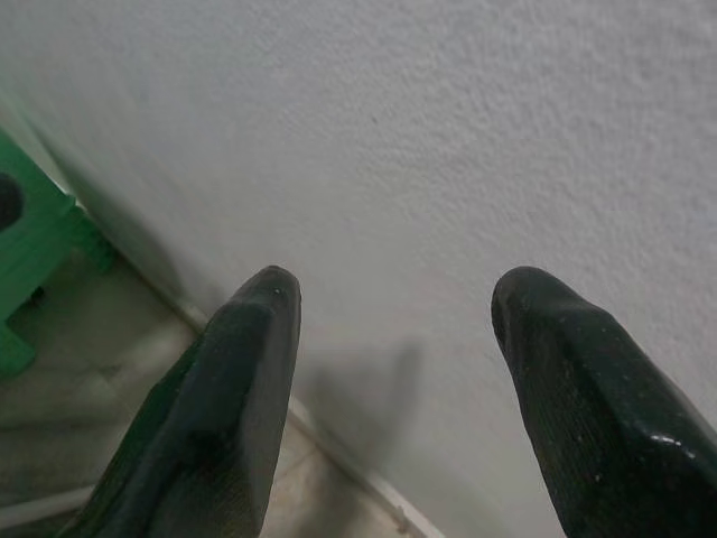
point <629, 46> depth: 9.9 centimetres
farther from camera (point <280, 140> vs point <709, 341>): point <280, 140>
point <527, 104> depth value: 12.1 centimetres
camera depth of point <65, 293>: 90.6 centimetres
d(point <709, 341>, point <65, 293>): 103.9 centimetres
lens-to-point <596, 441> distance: 6.1 centimetres
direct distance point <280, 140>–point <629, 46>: 15.0 centimetres
